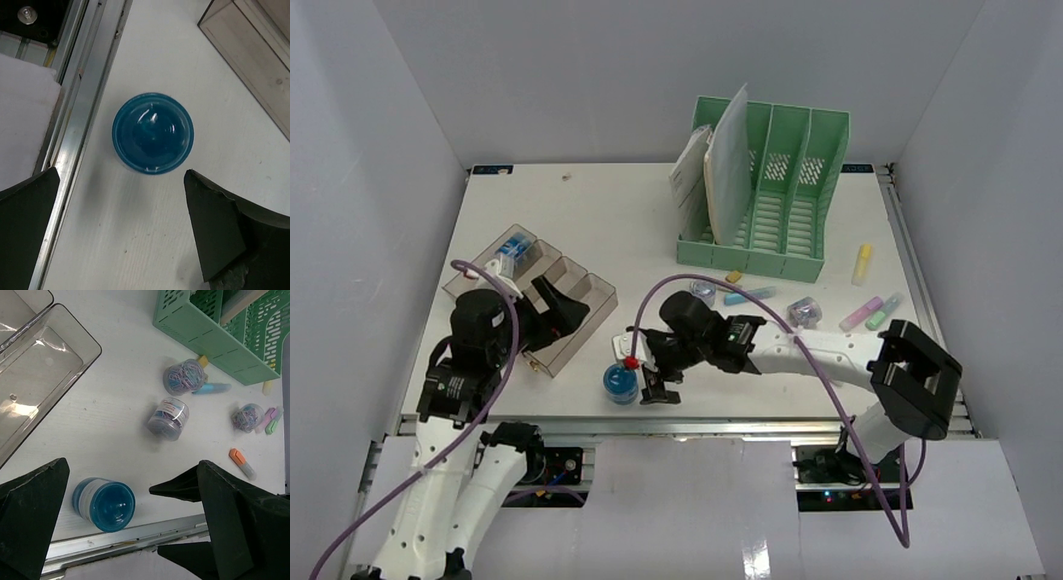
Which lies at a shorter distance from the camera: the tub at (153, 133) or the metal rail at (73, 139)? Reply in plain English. The nearer one is the tub.
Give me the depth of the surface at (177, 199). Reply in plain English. Roughly 25.2 cm from the viewpoint.
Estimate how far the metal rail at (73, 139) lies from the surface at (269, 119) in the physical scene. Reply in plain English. Best guess: 22.2 cm.
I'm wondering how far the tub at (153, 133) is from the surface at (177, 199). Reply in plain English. Close to 9.8 cm.
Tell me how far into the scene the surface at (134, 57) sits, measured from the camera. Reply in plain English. Close to 26.1 cm.
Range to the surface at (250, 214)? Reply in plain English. The depth is 8.2 cm.
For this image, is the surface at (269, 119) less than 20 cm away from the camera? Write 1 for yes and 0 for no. 0
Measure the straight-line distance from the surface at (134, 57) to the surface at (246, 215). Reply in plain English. The distance is about 22.2 cm.
